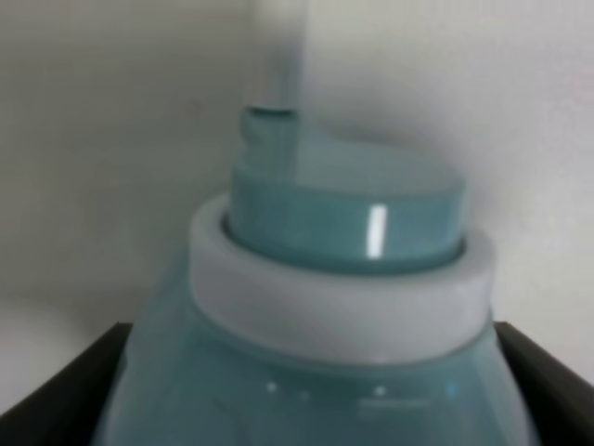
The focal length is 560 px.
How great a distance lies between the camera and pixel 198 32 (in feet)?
0.403

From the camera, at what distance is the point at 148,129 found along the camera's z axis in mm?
129

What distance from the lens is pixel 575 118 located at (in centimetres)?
12.9

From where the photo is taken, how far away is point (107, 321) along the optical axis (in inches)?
5.71

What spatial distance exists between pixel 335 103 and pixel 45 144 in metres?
0.067

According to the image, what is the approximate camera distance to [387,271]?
140 mm

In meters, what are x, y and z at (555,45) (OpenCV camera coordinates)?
(0.057, -0.040, 0.124)

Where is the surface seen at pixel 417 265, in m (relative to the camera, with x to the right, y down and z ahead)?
(0.031, 0.010, 0.141)

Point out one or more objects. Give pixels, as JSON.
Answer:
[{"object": "pencil sharpener", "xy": [316, 373]}]

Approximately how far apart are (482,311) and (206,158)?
7.9 cm

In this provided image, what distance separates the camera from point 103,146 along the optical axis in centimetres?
13.1

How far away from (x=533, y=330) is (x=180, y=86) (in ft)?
0.351

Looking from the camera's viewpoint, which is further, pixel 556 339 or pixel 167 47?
pixel 556 339

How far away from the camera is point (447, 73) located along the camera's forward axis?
0.126 meters

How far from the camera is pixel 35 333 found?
0.146 meters

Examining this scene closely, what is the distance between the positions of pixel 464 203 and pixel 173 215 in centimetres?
7.1
